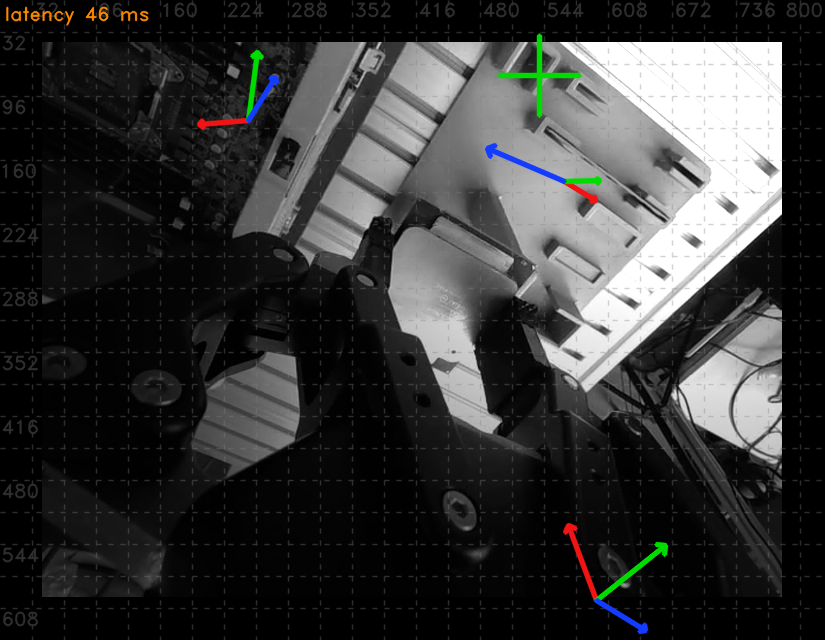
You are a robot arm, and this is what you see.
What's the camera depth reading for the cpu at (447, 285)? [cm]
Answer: 14.5 cm
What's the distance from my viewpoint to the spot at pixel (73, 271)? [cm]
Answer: 29.6 cm
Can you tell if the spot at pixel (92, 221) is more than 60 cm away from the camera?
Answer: no
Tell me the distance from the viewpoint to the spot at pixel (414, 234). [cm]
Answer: 13.5 cm
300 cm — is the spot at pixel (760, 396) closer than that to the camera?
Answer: yes
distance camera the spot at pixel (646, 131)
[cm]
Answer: 36.8 cm
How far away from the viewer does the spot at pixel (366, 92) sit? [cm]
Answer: 34.6 cm
